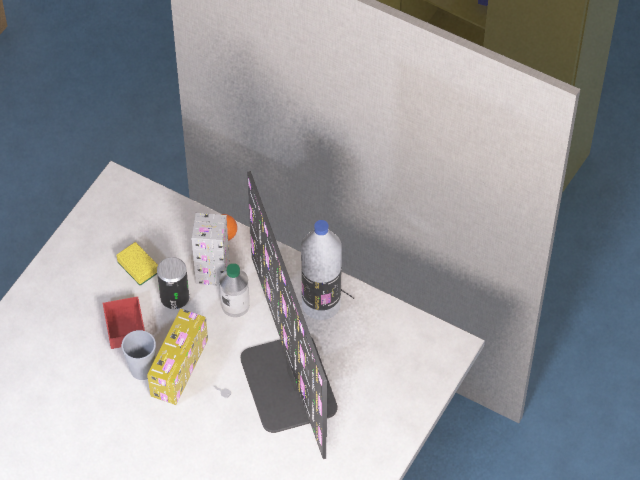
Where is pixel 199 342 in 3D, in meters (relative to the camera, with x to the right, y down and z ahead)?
(-0.265, 0.225, 4.336)

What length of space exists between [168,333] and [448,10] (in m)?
1.454

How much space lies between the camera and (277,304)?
4164 mm

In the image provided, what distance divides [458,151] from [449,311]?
673 millimetres

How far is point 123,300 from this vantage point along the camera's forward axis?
4417 millimetres

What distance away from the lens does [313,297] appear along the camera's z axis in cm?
436.2

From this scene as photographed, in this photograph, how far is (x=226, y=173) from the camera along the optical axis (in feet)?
16.705

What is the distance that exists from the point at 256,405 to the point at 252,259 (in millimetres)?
325

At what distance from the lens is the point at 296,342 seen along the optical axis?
4.036 metres

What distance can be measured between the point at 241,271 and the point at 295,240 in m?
0.816

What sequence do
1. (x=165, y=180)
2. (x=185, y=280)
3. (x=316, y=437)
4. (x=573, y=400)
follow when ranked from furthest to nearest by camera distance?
(x=165, y=180) → (x=573, y=400) → (x=185, y=280) → (x=316, y=437)

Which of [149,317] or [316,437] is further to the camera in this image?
[149,317]

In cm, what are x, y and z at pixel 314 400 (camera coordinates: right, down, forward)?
(-1.1, 32.5, 399.8)

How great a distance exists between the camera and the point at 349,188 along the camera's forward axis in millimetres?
4836

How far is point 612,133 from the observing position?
5.822 metres

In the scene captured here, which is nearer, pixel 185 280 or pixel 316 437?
pixel 316 437

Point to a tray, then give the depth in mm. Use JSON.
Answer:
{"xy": [122, 319], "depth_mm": 4431}

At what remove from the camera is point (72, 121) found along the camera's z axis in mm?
5846
